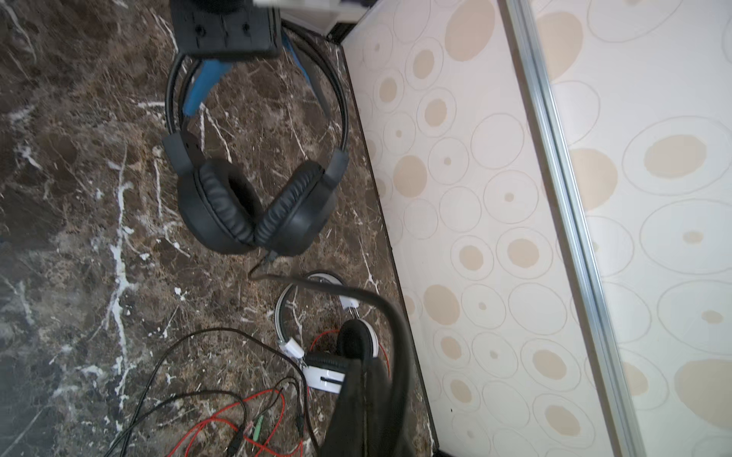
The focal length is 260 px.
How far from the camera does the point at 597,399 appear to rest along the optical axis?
48.6 cm

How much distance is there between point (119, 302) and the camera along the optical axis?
33.7 cm

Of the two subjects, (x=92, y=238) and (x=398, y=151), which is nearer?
(x=92, y=238)

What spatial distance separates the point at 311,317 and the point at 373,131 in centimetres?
50.1

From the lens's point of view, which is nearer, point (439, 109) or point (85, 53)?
point (85, 53)

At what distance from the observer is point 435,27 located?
577mm

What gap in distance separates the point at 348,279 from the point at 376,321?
130mm

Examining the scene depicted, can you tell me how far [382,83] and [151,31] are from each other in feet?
1.597

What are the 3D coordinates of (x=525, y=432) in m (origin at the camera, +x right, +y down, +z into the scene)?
(0.366, 0.444, 0.586)

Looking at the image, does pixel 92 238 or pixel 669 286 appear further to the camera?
pixel 669 286

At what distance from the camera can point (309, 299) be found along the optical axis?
530 millimetres

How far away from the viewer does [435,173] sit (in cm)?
63.8

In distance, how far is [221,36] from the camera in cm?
17.7

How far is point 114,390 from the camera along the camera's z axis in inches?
12.66

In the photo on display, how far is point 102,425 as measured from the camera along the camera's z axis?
0.309m

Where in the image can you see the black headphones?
(254, 206)

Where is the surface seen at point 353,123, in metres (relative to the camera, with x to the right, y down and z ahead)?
(-0.032, -0.263, 0.712)

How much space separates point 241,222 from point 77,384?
11.47 inches

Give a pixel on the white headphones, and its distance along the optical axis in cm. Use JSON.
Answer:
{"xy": [324, 371], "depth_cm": 43.5}
